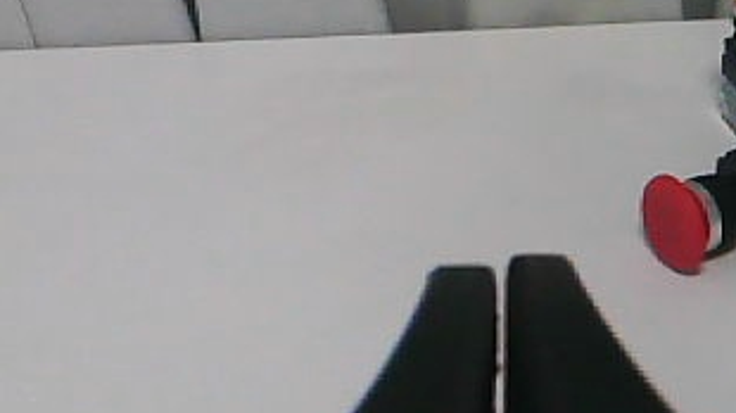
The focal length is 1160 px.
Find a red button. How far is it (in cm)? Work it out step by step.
Pixel: (675, 214)
Edges: (675, 179), (675, 269)
Size in pixels = 269 − 179 = 90 px
Physical size ≈ 3.6 cm
Distance = focal length × physical size / size in pixels = 1160 × 3.6 / 90 = 46.4 cm
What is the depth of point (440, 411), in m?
0.092
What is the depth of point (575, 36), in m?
0.668
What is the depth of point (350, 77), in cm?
64.2
